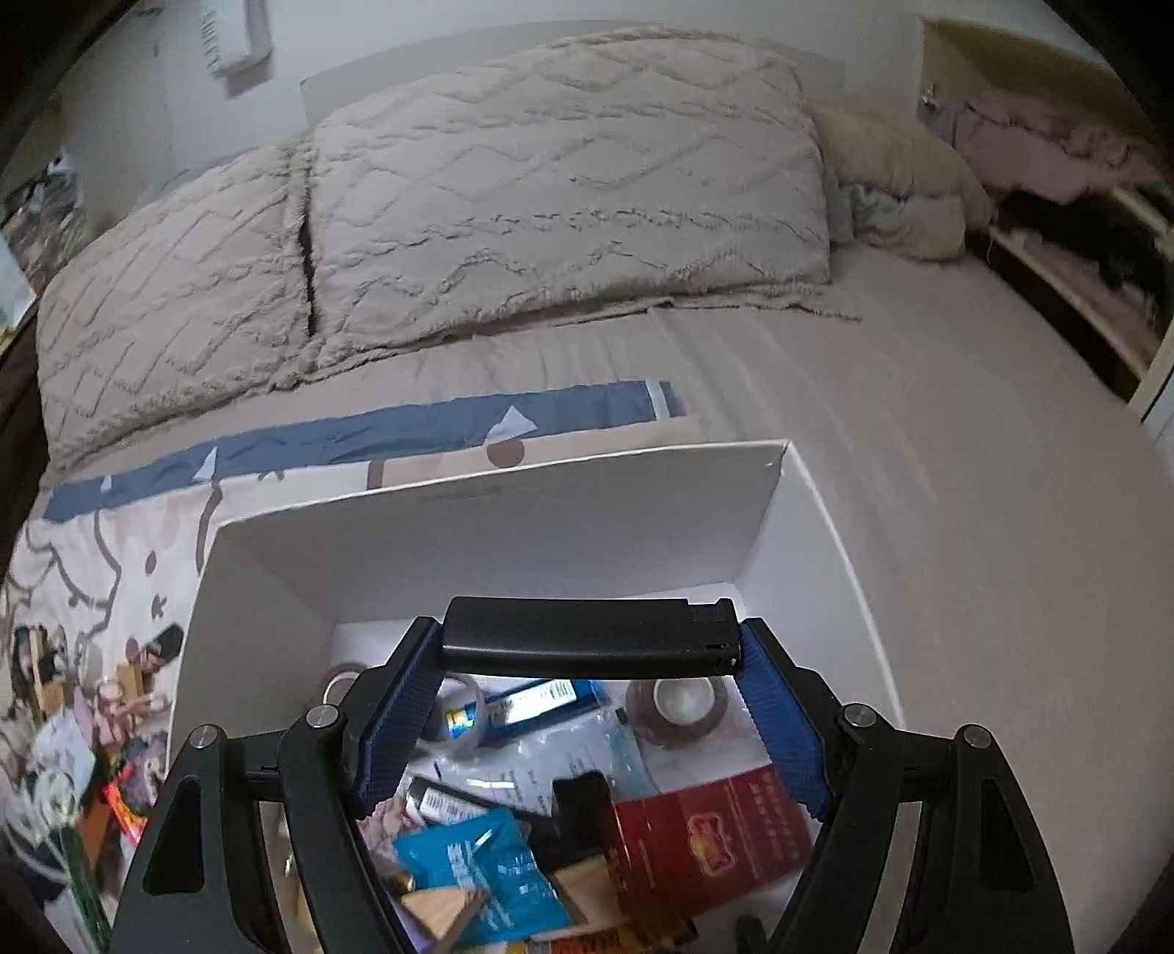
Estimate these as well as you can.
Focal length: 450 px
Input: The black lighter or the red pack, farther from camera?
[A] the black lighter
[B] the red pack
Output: [B] the red pack
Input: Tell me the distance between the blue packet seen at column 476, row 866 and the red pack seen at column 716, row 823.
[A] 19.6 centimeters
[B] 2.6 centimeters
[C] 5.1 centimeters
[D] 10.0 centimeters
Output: [D] 10.0 centimeters
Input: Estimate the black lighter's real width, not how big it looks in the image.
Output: 2.0 centimeters
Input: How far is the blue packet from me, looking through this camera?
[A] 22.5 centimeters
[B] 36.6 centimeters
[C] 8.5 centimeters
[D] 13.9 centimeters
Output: [D] 13.9 centimeters
